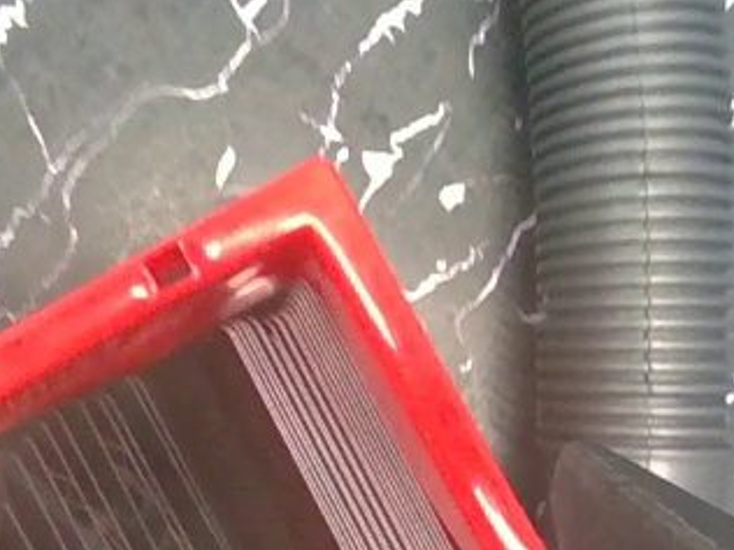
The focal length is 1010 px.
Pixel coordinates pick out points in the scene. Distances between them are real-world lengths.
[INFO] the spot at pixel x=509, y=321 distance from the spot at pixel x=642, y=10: 82 millimetres.
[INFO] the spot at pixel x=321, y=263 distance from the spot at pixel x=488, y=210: 90 millimetres.
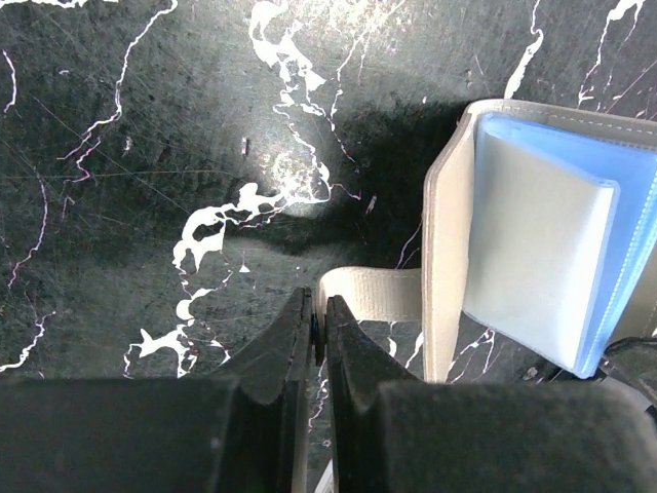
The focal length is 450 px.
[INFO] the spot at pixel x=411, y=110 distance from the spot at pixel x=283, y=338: 104 millimetres.
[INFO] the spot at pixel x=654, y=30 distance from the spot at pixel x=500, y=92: 77 millimetres.
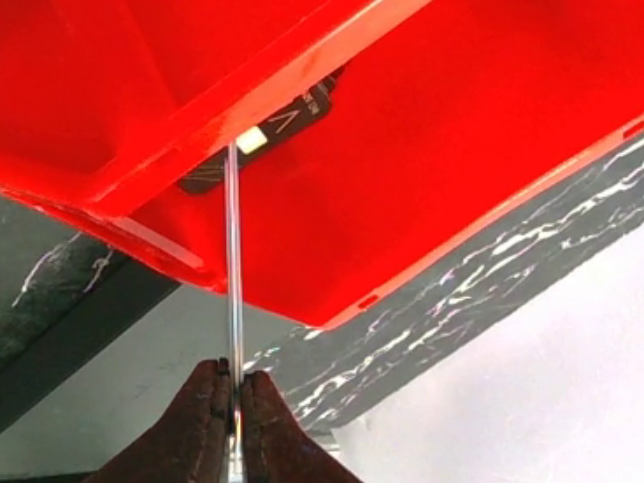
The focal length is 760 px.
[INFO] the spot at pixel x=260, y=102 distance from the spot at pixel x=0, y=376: 248 millimetres.
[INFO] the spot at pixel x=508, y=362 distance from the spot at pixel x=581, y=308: 74 millimetres.
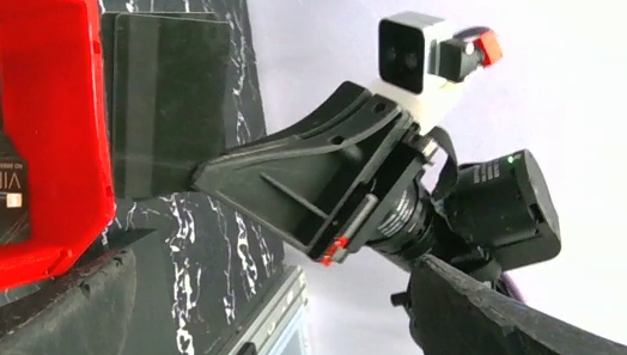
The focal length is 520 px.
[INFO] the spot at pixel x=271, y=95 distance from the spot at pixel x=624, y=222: 472 millimetres.
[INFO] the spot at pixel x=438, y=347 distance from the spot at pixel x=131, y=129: 169 millimetres.
